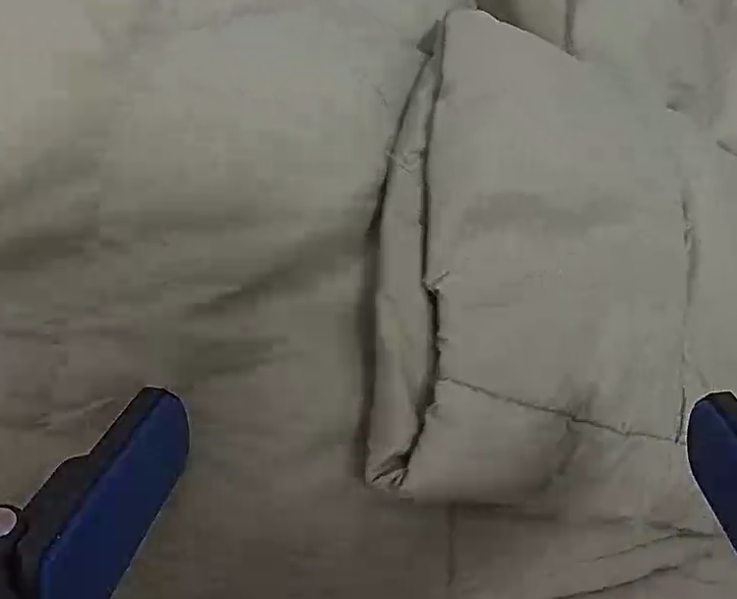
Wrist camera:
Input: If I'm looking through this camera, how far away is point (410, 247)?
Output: 15 cm
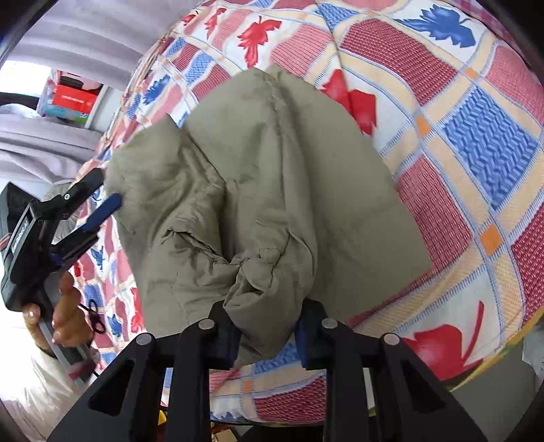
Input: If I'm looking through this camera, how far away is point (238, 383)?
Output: 22 cm
